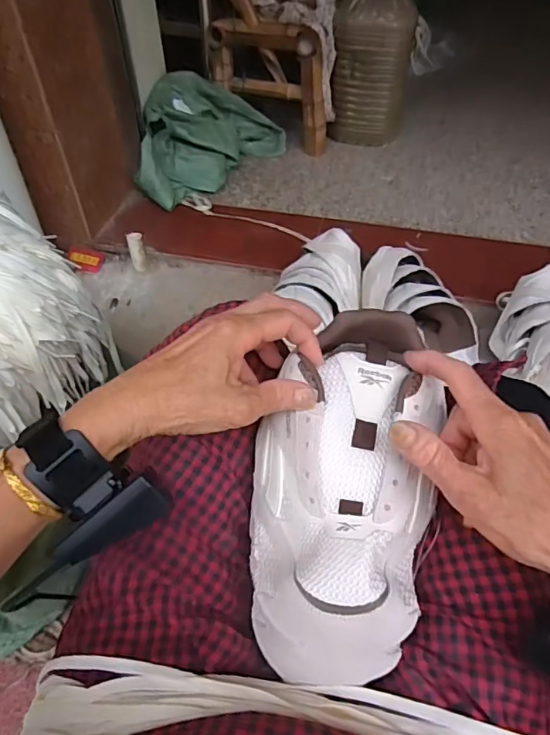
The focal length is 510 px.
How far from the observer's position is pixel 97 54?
1.001 meters

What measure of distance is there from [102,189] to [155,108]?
26.1 centimetres

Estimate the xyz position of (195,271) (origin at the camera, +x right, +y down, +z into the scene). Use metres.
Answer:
(-0.164, -0.199, 1.051)

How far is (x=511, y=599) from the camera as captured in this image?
33.1 centimetres

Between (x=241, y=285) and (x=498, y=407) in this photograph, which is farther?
(x=241, y=285)

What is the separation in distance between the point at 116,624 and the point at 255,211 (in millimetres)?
993

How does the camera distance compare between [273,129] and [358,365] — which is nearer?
[358,365]

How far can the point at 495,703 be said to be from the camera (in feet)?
1.029

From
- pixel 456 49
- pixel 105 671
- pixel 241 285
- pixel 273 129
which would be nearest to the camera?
pixel 105 671

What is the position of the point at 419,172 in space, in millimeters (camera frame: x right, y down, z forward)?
(361, -489, 1271)

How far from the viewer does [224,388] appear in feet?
1.034

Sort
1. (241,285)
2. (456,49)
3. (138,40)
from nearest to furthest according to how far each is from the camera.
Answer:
(241,285) → (138,40) → (456,49)

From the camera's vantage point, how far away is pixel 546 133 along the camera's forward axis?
4.542ft

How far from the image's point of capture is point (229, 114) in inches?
52.66

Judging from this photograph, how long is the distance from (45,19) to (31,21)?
0.125 feet

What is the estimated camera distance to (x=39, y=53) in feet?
2.826

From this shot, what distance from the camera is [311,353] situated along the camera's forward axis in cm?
36.4

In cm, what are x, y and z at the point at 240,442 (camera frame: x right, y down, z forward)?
(-2.7, 5.9, 39.9)

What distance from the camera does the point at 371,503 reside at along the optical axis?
1.089 ft

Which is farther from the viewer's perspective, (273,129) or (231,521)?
(273,129)

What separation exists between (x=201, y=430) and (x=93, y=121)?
0.953 meters

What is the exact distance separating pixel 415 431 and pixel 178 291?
0.804m

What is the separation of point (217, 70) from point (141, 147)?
33.2 cm
